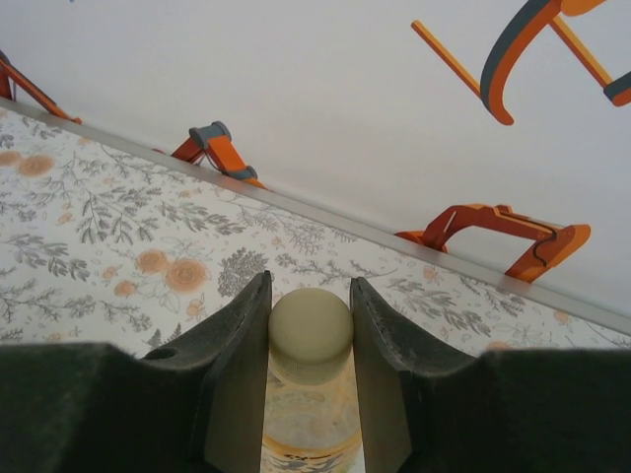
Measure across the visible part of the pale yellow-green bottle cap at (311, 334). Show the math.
Physical span ~ 3.2 cm
Opposite edges: (311, 288), (311, 384)
Apparent span = 384 - 288 = 96 px
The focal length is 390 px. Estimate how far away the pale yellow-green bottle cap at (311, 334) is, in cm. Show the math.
Distance from the camera = focal length * physical span / apparent span = 390 * 3.2 / 96 = 13.0 cm
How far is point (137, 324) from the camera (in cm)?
35.7
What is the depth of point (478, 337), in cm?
37.7
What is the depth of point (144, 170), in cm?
48.8
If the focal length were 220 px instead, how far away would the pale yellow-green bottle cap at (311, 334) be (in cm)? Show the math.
Distance from the camera = focal length * physical span / apparent span = 220 * 3.2 / 96 = 7.3 cm
